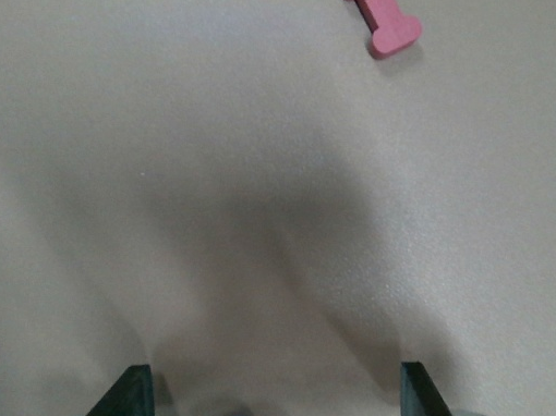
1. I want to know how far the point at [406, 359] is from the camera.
147 mm
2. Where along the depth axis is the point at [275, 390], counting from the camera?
149 mm
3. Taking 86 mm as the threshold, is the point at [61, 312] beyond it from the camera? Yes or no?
yes
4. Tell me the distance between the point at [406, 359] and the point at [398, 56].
108 mm
